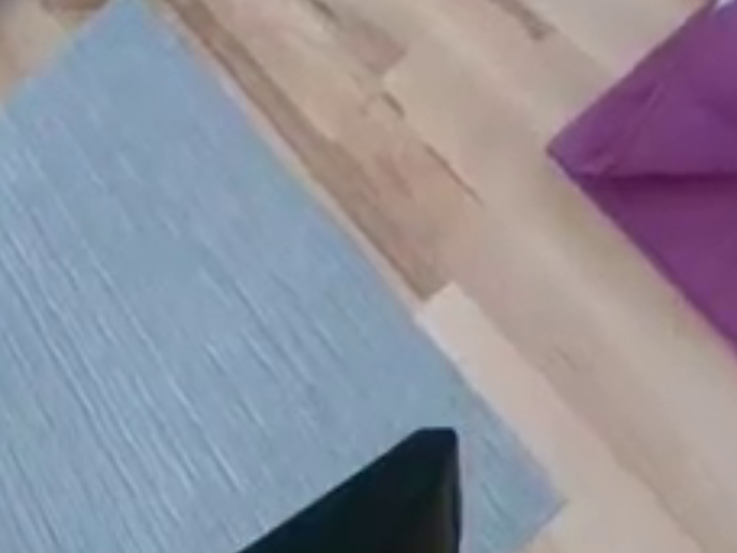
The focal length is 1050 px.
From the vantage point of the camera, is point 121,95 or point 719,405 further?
point 121,95

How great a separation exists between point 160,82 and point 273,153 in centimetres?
11.6

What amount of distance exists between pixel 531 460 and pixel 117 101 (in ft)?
1.269

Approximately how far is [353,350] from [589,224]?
0.447ft

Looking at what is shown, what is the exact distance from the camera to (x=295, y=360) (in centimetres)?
56.1

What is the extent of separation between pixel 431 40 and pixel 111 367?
25.6cm

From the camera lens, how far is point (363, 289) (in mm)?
556

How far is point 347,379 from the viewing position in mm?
540

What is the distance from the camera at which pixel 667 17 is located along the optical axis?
1.724 ft

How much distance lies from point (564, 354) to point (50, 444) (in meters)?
0.305

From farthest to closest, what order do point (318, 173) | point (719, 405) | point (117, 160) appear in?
point (117, 160), point (318, 173), point (719, 405)

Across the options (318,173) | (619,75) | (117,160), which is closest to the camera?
(619,75)

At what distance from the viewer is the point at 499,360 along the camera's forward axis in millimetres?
499

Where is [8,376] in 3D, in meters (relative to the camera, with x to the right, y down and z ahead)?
(-0.205, 0.059, 0.662)

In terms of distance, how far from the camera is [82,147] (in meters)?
0.713

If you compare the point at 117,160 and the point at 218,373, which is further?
the point at 117,160

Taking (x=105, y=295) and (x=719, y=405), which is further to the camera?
(x=105, y=295)

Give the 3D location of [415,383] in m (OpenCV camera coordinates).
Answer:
(0.024, 0.052, 0.518)

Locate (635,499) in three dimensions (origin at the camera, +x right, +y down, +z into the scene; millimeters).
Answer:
(115, 96, 439)

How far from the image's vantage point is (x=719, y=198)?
1.539 feet

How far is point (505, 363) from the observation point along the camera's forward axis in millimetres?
496

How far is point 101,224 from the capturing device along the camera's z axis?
0.675 m

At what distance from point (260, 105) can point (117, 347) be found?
16.2 cm
